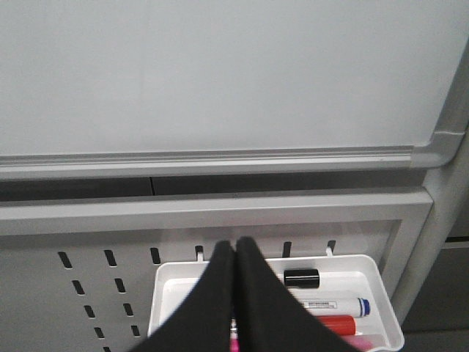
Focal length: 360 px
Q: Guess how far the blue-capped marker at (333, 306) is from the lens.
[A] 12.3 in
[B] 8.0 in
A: A
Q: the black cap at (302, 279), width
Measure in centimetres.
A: 1.6 cm
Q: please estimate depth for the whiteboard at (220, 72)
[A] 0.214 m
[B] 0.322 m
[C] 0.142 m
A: A
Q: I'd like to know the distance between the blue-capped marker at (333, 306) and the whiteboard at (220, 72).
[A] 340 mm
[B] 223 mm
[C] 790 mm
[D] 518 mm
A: B
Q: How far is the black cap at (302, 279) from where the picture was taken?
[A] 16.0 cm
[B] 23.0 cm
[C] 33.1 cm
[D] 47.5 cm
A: C
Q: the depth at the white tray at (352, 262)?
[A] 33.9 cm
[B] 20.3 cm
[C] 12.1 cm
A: A
